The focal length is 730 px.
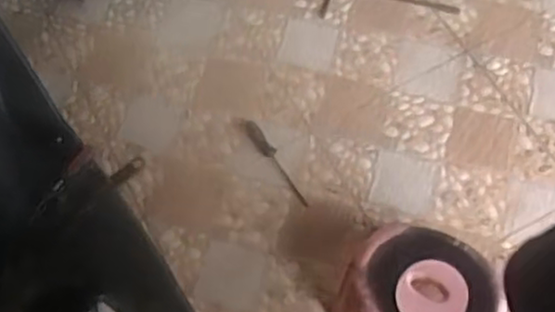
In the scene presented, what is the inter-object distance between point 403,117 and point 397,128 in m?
0.03

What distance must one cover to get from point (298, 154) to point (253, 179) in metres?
0.12

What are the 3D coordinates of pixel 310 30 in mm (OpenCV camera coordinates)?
(79, -303, 1745)

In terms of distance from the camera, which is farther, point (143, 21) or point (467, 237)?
point (143, 21)

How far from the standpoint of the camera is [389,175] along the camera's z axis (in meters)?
1.55

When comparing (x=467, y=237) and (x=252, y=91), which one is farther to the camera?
(x=252, y=91)

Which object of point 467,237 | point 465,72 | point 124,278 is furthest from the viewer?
point 465,72

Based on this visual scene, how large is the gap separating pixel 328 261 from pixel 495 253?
33.1 centimetres

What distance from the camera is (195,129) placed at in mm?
1672

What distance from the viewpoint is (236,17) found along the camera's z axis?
1.77 m

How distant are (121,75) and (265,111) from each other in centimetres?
38.1

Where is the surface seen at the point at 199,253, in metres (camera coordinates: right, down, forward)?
(-0.160, 0.198, 1.486)

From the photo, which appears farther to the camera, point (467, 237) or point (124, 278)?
point (467, 237)

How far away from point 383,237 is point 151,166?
0.53 m

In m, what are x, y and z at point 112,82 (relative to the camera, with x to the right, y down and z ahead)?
(-0.399, -0.179, 1.758)

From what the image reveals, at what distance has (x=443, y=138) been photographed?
5.201 feet

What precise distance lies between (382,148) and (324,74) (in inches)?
9.29

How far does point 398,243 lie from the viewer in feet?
4.28

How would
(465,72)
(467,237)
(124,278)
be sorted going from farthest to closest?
(465,72) > (467,237) > (124,278)

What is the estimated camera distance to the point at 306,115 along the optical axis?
5.381 feet

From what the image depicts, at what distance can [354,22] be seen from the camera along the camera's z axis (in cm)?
173.8

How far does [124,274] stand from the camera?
1.24 meters

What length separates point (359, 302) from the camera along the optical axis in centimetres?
130.5
